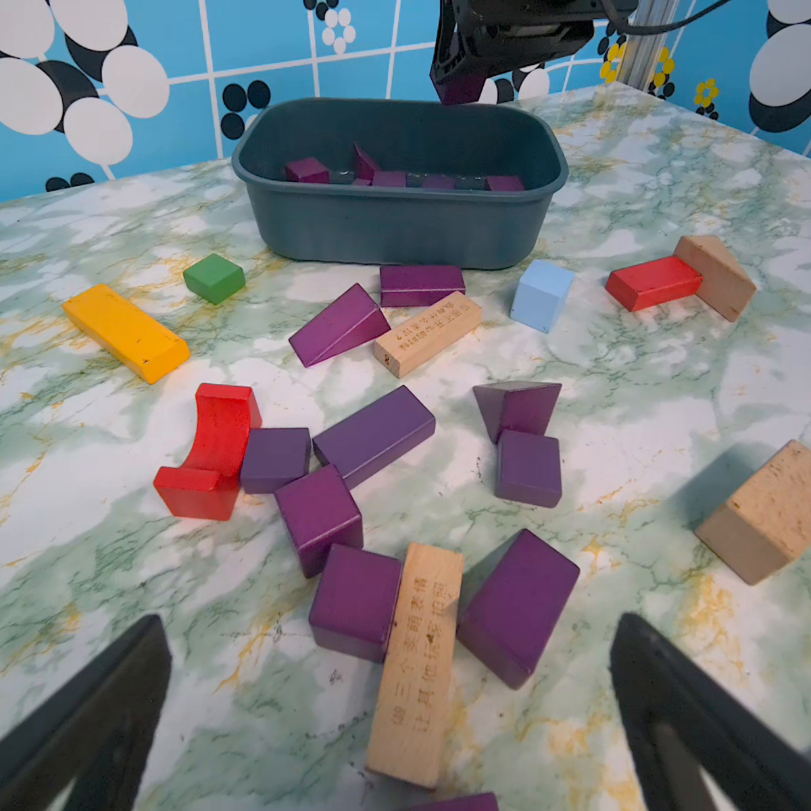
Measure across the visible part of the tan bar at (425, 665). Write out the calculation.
Physical span ≈ 2.5 cm
Edge pixels: (384, 659), (451, 670)
Span in pixels = √((451 - 384)² + (670 - 659)²) = 68 px
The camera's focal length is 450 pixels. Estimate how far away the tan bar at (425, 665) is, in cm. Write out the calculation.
Distance = focal length · physical span / span in pixels = 450 · 2.5 / 68 = 16.5 cm
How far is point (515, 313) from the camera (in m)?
0.316
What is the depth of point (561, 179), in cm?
31.4
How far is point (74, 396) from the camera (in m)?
0.270
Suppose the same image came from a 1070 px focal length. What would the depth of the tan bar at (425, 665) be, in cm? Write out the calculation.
Distance = focal length · physical span / span in pixels = 1070 · 2.5 / 68 = 39.3 cm
